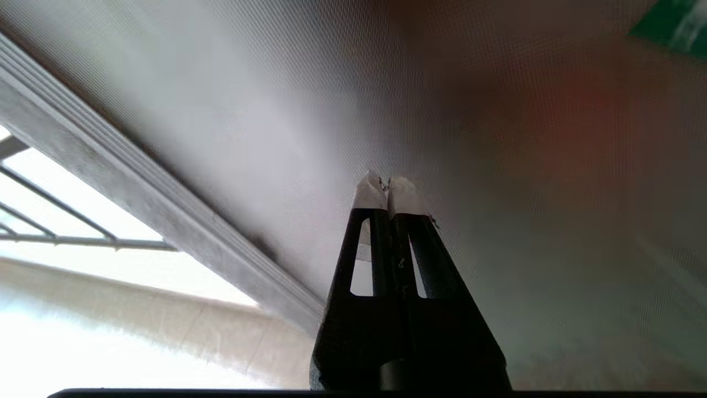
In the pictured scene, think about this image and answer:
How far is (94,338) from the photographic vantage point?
2.557 meters

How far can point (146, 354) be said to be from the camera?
2.161 metres

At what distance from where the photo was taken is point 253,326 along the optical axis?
1887 mm

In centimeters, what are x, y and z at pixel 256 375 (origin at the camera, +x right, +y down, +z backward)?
(-46.9, 83.7, -167.8)

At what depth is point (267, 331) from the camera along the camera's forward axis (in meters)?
1.827

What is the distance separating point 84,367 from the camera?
2381 millimetres

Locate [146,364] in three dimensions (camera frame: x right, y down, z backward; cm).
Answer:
(-124.8, 99.5, -210.8)

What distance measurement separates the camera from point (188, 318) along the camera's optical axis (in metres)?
2.199

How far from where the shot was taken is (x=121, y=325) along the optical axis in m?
2.495

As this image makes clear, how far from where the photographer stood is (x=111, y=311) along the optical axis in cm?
268.3

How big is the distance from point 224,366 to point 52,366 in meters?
1.759

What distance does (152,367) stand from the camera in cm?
205.9

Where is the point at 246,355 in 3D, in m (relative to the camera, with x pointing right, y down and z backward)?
(-0.551, 0.792, -1.783)
